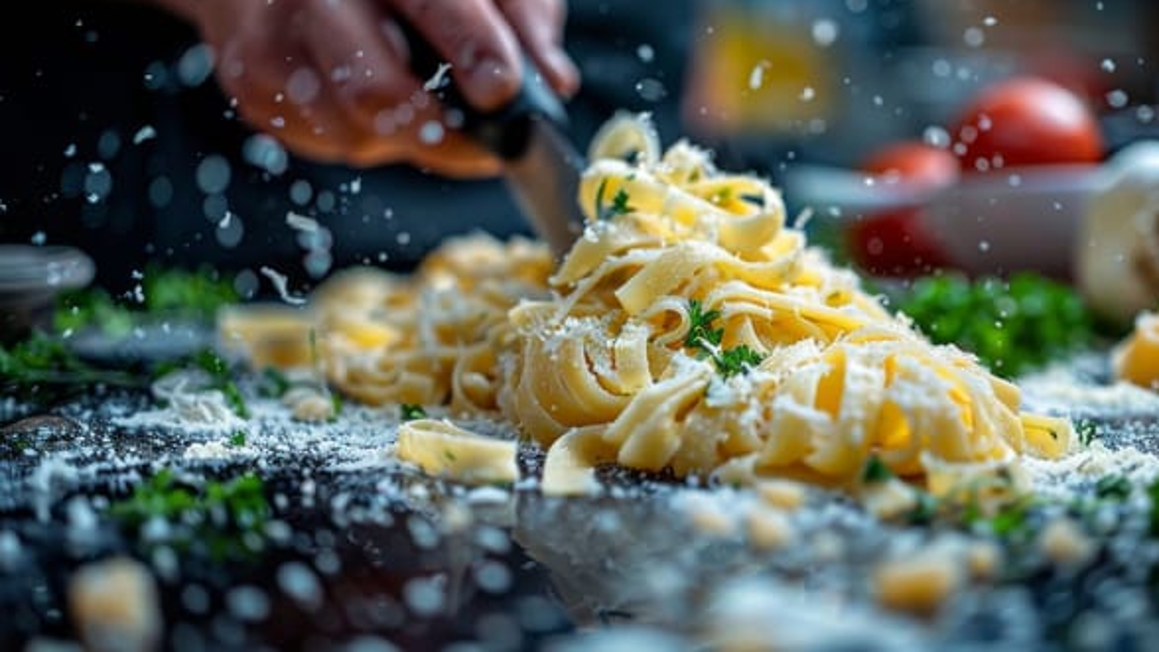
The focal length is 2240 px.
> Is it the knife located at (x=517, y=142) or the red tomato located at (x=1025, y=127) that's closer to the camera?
The knife
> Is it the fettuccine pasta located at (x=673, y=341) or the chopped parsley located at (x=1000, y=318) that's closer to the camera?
The fettuccine pasta
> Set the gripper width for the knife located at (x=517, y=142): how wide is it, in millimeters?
31 mm
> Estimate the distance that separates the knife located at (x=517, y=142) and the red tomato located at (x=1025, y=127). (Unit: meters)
0.403 m
